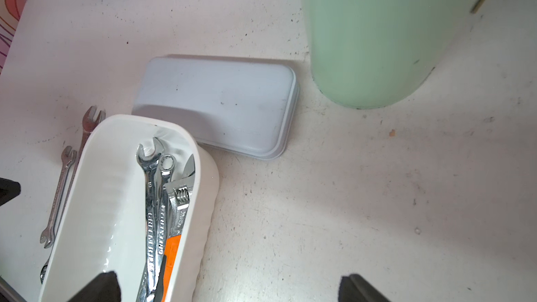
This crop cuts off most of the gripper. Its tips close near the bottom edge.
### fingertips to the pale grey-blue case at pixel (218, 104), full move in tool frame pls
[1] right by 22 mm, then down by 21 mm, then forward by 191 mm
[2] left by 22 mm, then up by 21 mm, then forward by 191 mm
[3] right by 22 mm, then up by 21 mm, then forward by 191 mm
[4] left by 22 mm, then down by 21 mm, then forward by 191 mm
2

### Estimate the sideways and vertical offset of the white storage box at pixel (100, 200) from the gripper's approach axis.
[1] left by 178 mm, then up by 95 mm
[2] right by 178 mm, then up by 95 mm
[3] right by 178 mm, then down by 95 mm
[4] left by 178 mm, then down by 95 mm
4

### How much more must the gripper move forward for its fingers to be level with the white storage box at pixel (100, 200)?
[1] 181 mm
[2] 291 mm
1

